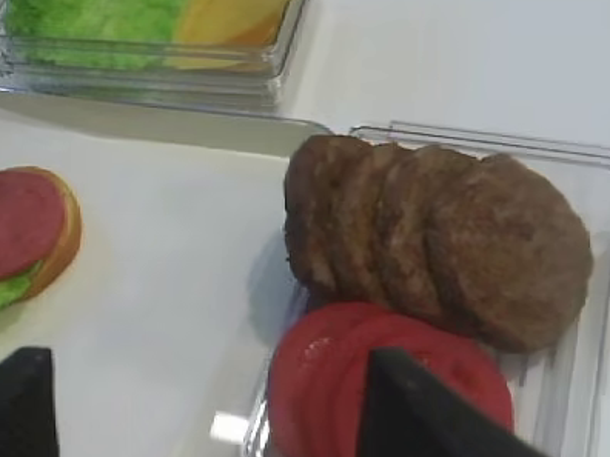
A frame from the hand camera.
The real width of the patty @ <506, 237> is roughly 8.3 cm.
